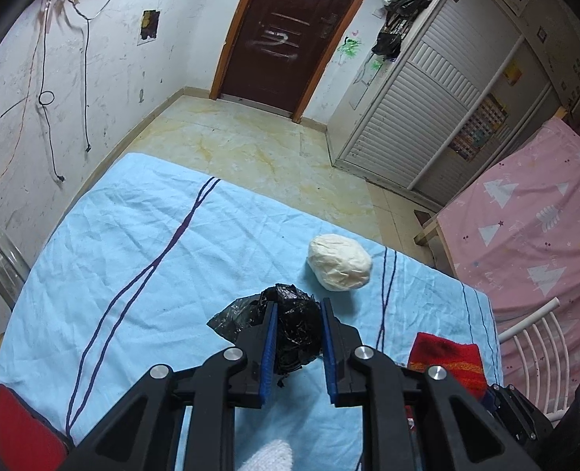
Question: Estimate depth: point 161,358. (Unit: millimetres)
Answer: 126 mm

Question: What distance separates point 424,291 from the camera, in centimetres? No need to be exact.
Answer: 25 cm

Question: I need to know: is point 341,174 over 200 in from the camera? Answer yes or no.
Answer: No

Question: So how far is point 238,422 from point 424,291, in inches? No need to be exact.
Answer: 10 in

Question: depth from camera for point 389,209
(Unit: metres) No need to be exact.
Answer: 1.82 m

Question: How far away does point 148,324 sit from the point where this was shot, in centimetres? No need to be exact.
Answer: 14 cm

